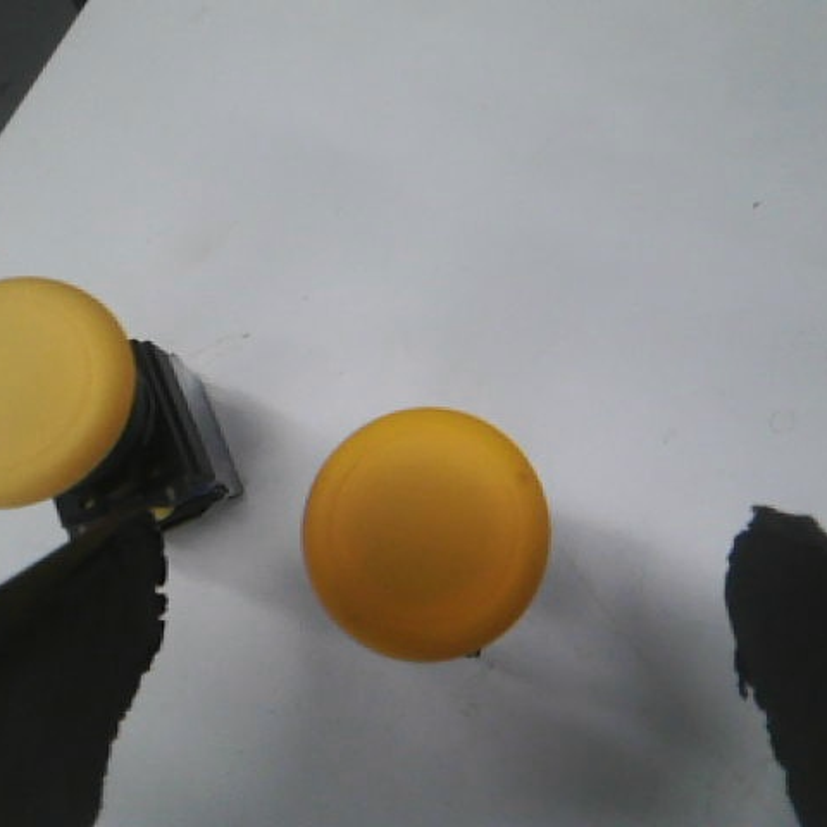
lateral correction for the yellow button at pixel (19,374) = left
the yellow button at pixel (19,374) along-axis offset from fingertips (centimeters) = 3.0
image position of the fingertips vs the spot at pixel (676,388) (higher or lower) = lower
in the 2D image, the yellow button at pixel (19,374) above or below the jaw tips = above
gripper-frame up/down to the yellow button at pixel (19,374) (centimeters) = 2.5 up
